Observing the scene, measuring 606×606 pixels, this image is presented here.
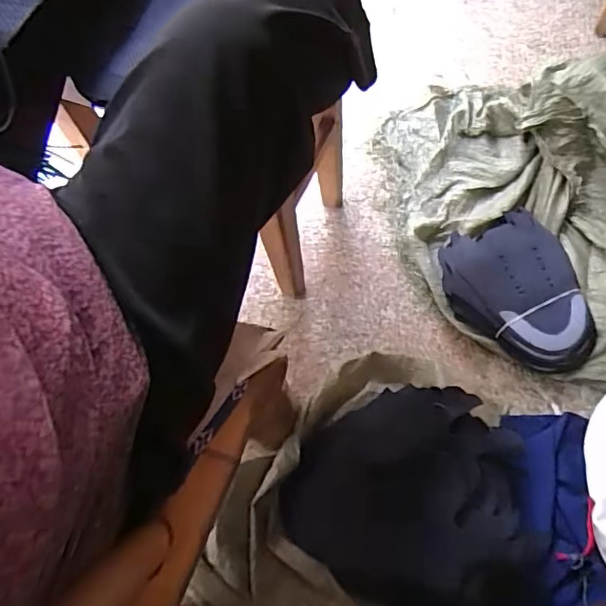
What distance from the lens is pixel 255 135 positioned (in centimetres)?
48.7

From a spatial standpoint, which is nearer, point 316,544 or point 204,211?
point 204,211

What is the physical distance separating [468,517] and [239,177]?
444 millimetres

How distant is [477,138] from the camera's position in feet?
3.217

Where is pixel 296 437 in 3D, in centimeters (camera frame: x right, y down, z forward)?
(-0.2, 17.5, 74.6)

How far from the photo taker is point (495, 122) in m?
0.964

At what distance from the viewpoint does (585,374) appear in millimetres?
788

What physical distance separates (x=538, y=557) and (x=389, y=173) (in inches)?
26.10

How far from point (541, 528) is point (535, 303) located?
1.032 ft

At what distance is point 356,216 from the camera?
37.75 inches

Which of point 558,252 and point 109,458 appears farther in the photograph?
point 558,252

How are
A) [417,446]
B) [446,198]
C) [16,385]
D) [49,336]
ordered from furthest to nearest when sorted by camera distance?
[446,198]
[417,446]
[49,336]
[16,385]

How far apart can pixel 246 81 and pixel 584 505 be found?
0.686 m

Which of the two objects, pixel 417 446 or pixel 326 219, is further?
pixel 326 219

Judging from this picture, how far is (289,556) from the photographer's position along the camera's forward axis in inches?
28.38

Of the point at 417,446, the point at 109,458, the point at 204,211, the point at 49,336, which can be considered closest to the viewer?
the point at 49,336

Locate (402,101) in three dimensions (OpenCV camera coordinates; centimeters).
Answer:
(21.3, -43.2, 104.1)

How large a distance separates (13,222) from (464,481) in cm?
52.1

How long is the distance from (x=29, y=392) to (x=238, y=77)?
296mm

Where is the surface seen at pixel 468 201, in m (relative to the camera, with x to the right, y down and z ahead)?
(0.316, -0.193, 0.934)

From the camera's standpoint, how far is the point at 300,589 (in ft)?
2.334

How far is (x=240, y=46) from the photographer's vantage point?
0.401 meters

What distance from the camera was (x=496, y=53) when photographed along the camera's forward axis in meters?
1.081
